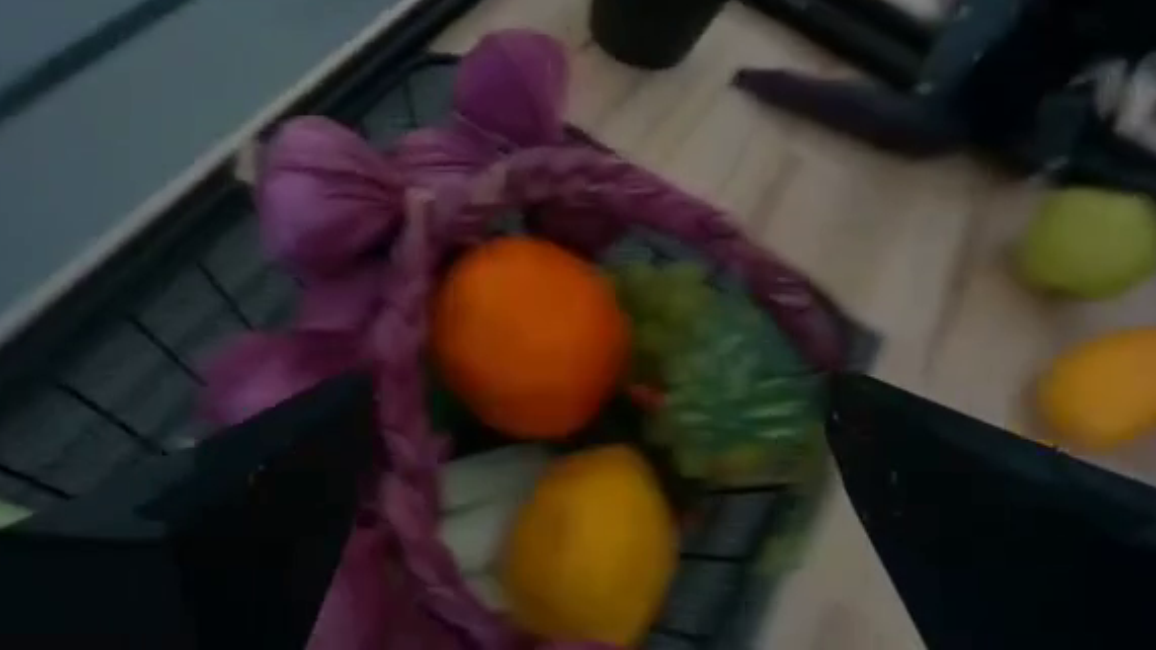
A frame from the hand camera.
A robot must reject the incorrect claim about distance to the camera. Which does it reject: the orange at (531,322) is nearer or the yellow-green fruit at (1092,248) is nearer? -> the yellow-green fruit is nearer
In the camera image, which way does the gripper travel when it goes straight from the orange at (531,322) over to the yellow-green fruit at (1092,248): right or left? -> right
Looking at the front of a transparency of this image, is the yellow-green fruit at (1092,248) on the right or left of the orange at (531,322)? -> right
